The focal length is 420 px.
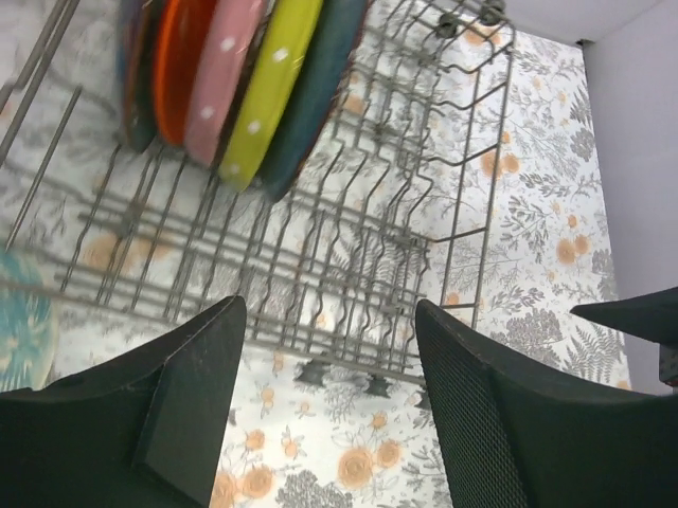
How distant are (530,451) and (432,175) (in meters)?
0.506

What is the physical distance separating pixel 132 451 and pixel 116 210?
0.353m

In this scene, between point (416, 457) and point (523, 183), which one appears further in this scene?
point (523, 183)

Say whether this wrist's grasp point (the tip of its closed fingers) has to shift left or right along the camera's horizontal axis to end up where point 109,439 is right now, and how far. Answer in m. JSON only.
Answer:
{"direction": "left", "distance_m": 0.033}

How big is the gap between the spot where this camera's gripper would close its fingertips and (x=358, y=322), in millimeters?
321

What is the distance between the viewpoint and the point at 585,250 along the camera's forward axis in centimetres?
64.4

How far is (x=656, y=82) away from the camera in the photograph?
65.4cm

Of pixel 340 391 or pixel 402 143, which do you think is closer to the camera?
pixel 340 391

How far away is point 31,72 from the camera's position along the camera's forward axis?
308 mm

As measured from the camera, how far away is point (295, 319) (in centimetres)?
43.5

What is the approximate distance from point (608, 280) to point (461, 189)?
314 mm

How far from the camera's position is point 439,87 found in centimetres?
56.5

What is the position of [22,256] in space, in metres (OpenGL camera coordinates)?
(-0.259, 0.001, -0.345)

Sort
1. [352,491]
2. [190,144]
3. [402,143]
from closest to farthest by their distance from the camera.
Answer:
1. [190,144]
2. [352,491]
3. [402,143]

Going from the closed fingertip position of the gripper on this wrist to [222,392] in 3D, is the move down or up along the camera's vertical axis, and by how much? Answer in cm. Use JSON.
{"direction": "down", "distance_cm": 2.3}

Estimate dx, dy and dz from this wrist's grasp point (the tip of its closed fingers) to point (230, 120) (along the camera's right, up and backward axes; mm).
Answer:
(-70, 116, -144)

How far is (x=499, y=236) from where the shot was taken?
573 millimetres

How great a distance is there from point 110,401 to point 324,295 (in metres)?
0.391

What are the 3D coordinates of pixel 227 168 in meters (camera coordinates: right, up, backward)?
(-0.080, 0.069, -0.323)

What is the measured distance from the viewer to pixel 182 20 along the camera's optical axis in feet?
0.939

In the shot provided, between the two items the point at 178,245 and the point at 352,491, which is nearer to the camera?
the point at 178,245

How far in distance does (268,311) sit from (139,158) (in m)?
0.195

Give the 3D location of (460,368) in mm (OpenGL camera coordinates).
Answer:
(31, -26, -98)

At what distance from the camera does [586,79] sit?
2.443 ft

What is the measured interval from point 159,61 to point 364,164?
0.876 ft

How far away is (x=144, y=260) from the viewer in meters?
0.383

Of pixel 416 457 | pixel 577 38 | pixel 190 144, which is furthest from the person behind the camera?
pixel 577 38
